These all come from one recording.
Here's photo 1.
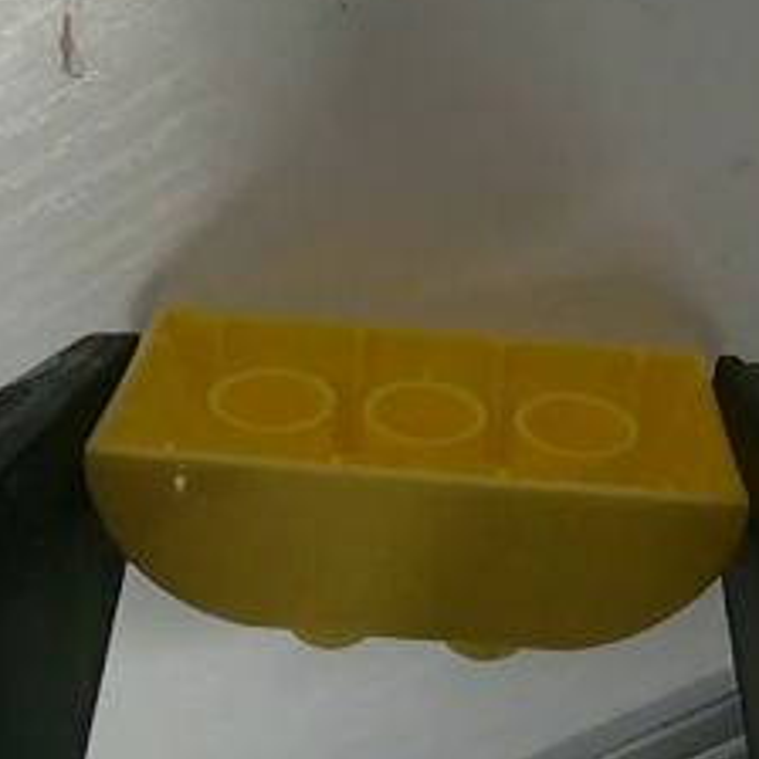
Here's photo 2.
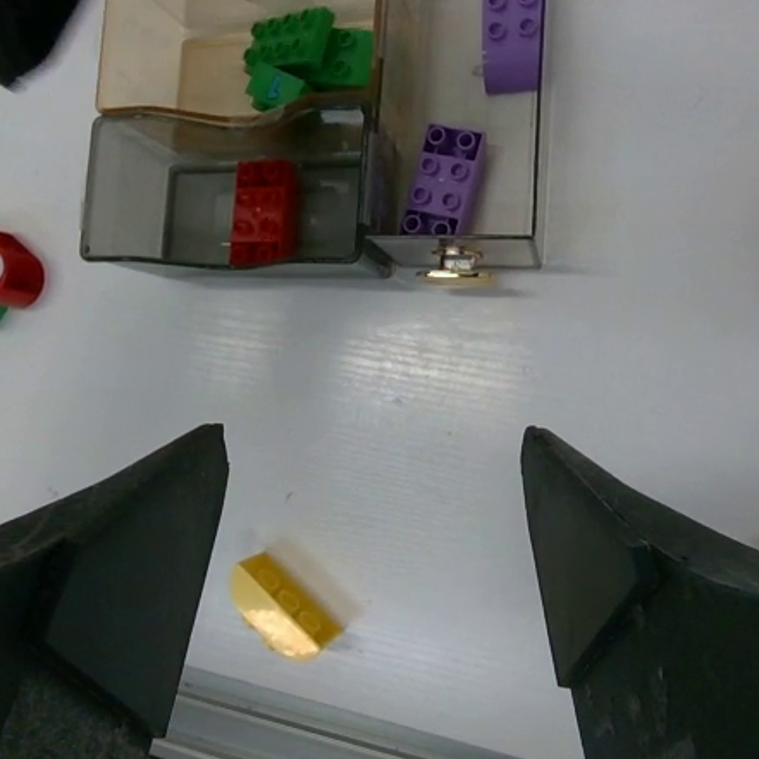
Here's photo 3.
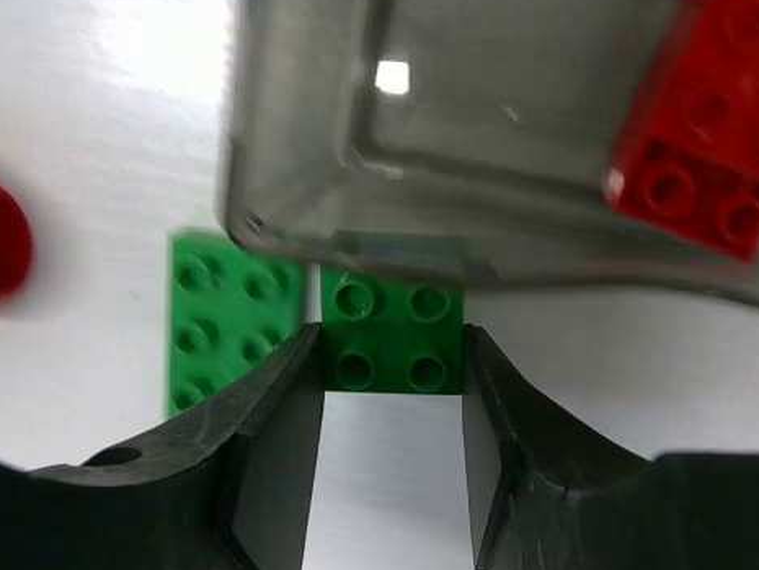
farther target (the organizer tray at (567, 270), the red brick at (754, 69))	the organizer tray
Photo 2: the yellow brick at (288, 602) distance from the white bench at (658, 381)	222mm
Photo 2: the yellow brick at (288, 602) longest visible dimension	62mm
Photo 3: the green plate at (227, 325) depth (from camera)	154mm
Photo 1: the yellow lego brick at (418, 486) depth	119mm
